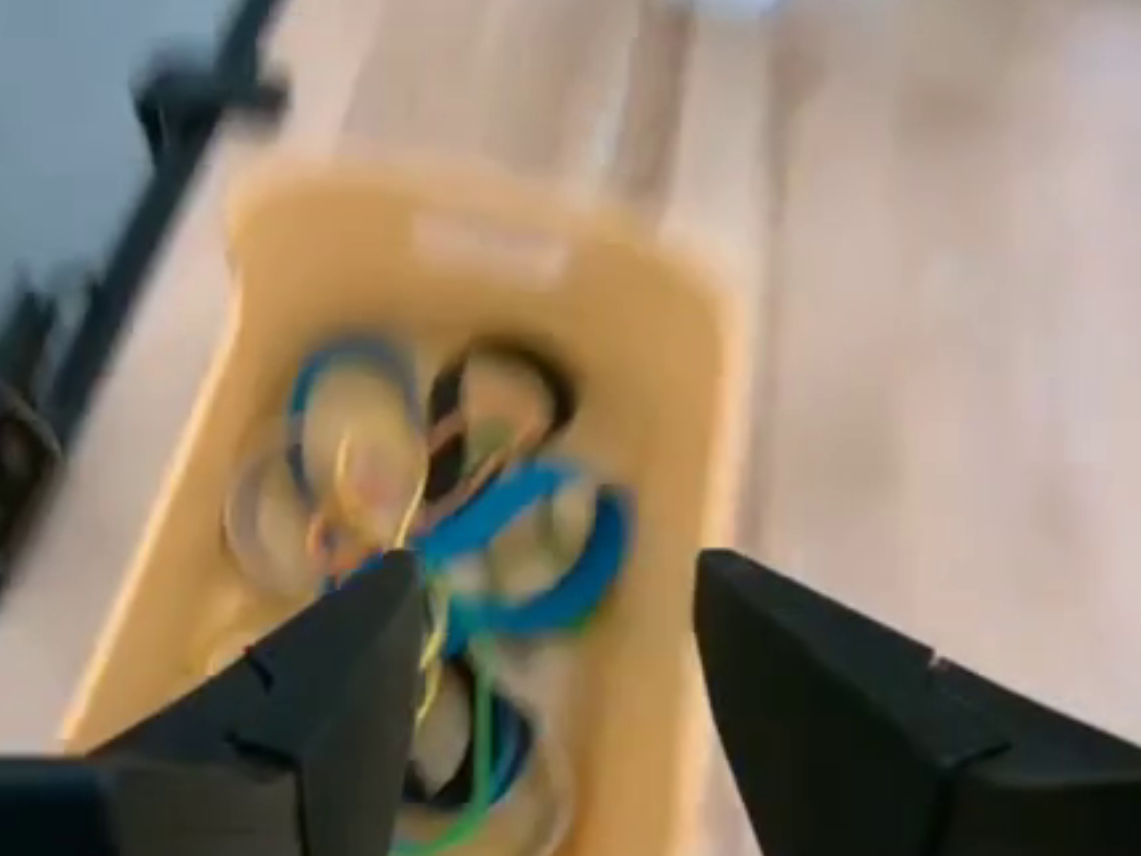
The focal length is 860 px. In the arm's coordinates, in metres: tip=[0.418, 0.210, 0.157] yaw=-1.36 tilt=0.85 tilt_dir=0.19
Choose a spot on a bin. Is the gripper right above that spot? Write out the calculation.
Bin: pixel (442, 256)
Going straight down, the gripper lands at: (495, 750)
Error right in the image ~ -0.018 m
Error up in the image ~ 0.133 m
Image right, in the arm's axes = (cos(yaw), sin(yaw)) = (cos(-1.36), sin(-1.36)) = (0.209, -0.978)
Image up, in the arm's axes = (-sin(yaw), cos(yaw)) = (0.978, 0.209)
Move = error right * image right + error up * image up = -0.018 * (0.209, -0.978) + 0.133 * (0.978, 0.209) = (0.126, 0.045) m
New position = tip + move = (0.418, 0.210) + (0.126, 0.045) = (0.544, 0.255) m
Length of the move = sqrt(0.126**2 + 0.045**2) = 0.134 m
Lined up (within 0.02 m)? 0.134 >= 0.02, so no
